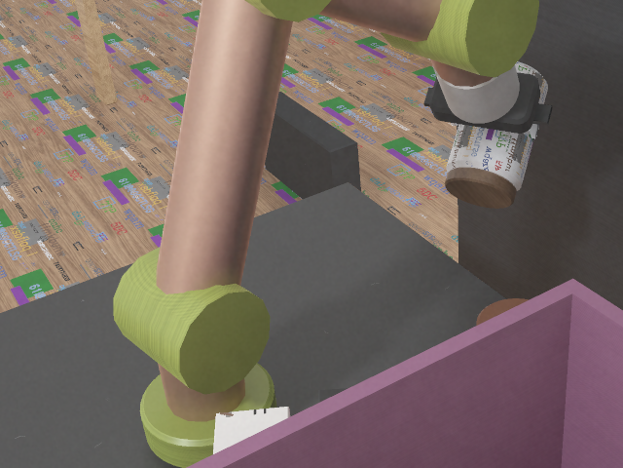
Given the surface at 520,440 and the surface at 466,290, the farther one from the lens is the surface at 466,290.
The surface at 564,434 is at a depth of 69.0 cm.
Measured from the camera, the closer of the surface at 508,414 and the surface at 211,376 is the surface at 508,414.
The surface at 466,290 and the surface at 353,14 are 37.1 cm apart.
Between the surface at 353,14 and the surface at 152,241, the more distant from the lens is the surface at 152,241.
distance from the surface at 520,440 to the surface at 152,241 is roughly 188.9 cm
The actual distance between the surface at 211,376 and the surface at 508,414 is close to 25.1 cm.
